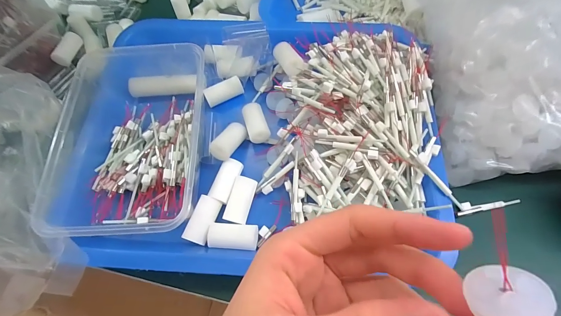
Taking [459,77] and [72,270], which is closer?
[72,270]

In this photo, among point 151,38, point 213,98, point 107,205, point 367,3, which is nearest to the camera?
point 107,205

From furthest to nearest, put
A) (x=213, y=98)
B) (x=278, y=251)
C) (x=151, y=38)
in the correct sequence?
(x=151, y=38)
(x=213, y=98)
(x=278, y=251)

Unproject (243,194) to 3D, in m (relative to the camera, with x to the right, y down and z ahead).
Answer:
(-0.034, 0.033, 0.255)

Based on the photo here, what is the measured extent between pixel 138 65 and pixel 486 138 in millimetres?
354

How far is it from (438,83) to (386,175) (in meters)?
0.12

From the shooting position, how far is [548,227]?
0.25 metres

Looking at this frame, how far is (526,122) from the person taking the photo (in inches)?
8.64

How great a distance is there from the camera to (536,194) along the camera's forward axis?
25.6 centimetres

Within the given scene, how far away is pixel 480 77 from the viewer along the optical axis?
242 millimetres

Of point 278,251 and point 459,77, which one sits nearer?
point 278,251

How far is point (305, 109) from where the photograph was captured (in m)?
0.27

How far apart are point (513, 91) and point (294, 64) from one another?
184 mm

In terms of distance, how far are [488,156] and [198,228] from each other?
0.847ft

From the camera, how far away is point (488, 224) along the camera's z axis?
0.804 ft

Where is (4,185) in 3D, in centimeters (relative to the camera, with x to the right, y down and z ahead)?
(-23.3, 2.3, 23.8)

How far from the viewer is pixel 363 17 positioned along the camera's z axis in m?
0.37

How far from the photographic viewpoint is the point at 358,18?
36.8 cm

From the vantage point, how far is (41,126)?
0.869 ft

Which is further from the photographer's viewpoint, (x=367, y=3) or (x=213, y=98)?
(x=367, y=3)

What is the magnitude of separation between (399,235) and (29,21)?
44.3 centimetres

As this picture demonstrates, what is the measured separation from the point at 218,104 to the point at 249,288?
222mm

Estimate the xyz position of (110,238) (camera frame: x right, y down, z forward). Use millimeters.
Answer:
(-150, 71, 248)
